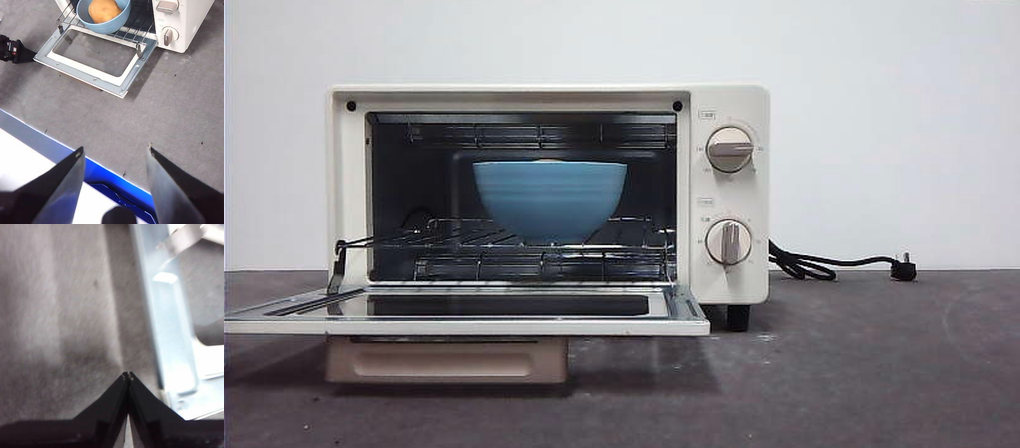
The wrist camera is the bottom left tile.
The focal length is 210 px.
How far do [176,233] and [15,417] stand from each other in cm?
14.7

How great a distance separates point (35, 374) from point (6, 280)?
0.193 feet

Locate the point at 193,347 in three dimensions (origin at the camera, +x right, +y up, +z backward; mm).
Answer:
(51, -8, -130)

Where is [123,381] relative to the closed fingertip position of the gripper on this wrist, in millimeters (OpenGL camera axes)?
(-4, 5, 9)

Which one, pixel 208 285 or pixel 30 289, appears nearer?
pixel 30 289

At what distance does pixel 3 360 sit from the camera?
12.1 cm

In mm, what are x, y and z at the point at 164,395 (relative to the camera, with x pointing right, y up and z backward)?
(28, -33, -114)

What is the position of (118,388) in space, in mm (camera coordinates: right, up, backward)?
(3, -26, -106)

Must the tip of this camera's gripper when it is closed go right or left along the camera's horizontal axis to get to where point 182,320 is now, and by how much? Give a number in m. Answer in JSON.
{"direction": "right", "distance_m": 0.034}

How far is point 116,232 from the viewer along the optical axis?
181mm

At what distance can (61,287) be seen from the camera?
0.483 ft

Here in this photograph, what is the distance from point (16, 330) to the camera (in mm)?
128

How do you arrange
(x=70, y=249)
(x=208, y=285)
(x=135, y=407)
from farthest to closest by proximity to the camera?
(x=208, y=285), (x=70, y=249), (x=135, y=407)

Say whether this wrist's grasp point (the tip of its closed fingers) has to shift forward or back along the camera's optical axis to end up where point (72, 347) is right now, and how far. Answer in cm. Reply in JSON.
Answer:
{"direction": "forward", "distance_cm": 1.8}

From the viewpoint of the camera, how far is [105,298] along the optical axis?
0.529 feet

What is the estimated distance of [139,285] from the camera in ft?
0.591

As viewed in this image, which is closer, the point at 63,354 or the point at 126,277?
the point at 63,354

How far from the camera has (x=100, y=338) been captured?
152 mm

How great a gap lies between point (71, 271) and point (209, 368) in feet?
0.378

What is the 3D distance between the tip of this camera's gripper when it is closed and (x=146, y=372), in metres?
0.045

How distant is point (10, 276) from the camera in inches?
5.26

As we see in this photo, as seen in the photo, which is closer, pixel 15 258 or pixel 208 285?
pixel 15 258

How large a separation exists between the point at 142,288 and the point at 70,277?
55 mm

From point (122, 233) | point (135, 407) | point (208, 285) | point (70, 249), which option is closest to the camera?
point (135, 407)

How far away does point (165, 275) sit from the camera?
0.132 m

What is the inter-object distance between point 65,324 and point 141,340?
0.062 meters
